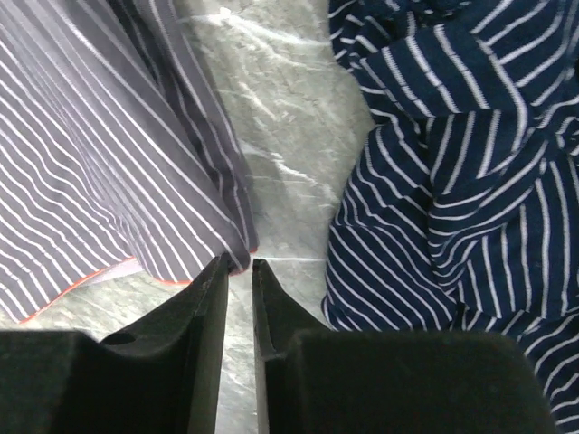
From the wrist camera, does the navy striped garment at (481, 221) show up left or right of the gripper? Answer in JSON. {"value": "right"}
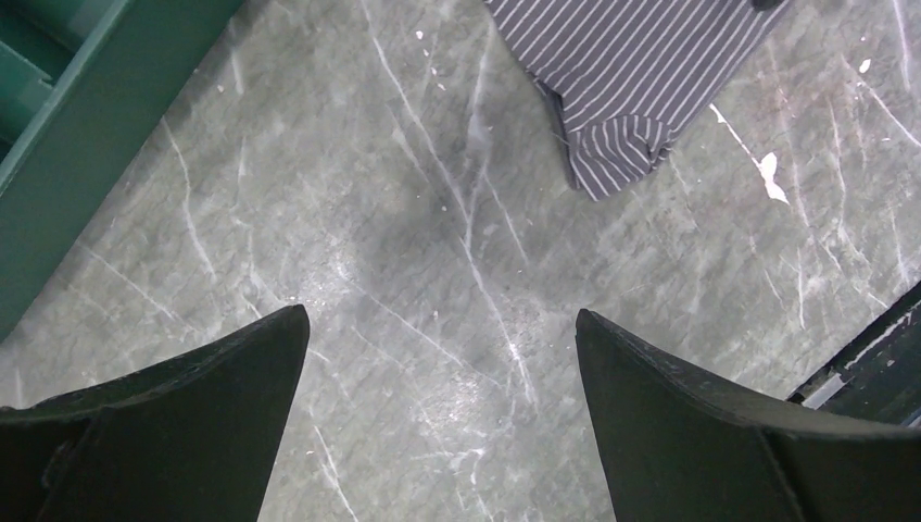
From the wrist camera, does the navy striped garment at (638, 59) show up left or right of the gripper? Answer in JSON. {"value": "right"}
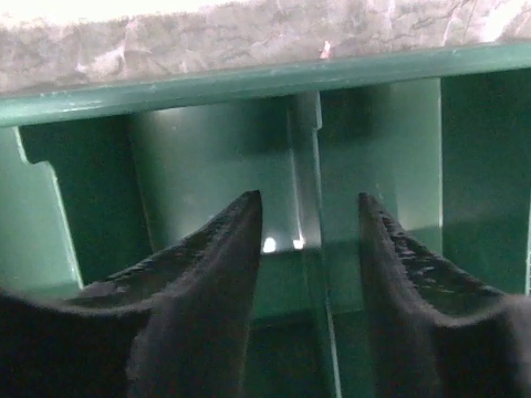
From the wrist camera, does the green plastic compartment tray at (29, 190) show up left or right of the gripper? Answer in JSON. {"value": "left"}
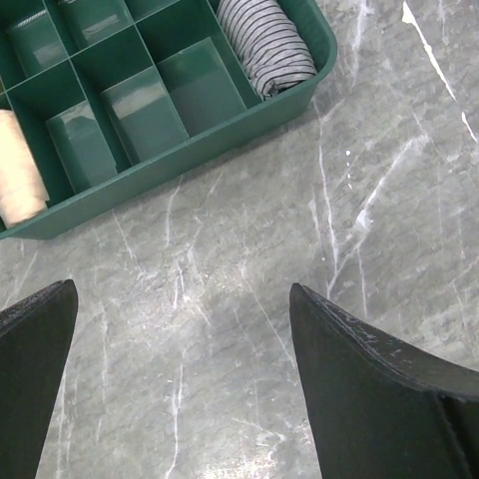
From the wrist camera, does the navy striped garment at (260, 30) show up left or right of the gripper? Answer in JSON. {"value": "right"}
